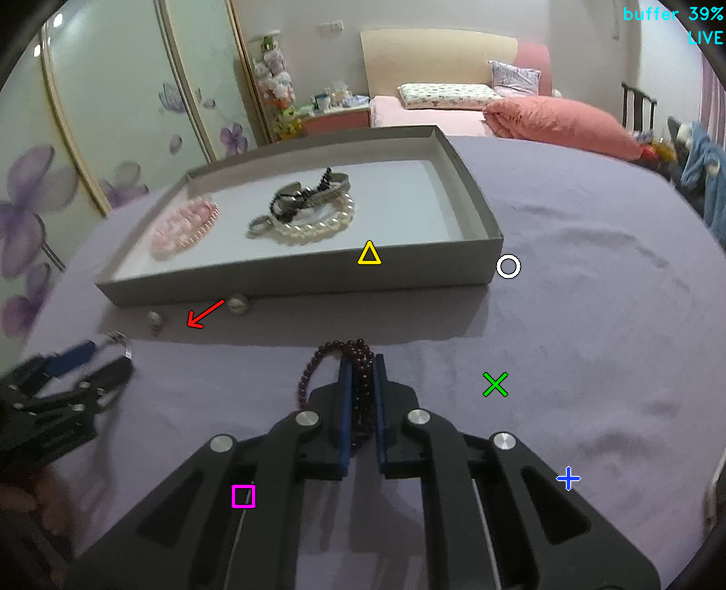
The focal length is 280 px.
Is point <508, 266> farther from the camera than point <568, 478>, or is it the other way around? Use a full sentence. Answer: Of point <508, 266> and point <568, 478>, the one with the larger depth is point <508, 266>.
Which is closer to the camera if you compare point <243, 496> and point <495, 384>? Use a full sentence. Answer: Comparing point <243, 496> and point <495, 384>, the smaller distance from the camera belongs to point <243, 496>.
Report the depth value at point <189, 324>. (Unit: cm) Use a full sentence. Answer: The distance between the lens and point <189, 324> is 16.2 centimetres.
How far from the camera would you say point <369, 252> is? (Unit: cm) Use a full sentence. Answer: Measured from the camera, point <369, 252> is 13.1 centimetres away.
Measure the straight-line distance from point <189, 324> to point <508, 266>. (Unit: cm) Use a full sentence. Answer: The straight-line distance between point <189, 324> and point <508, 266> is 21.2 centimetres.
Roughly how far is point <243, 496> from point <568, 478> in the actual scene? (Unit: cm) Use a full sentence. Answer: Point <568, 478> lies at a distance from point <243, 496> of about 12.6 centimetres.
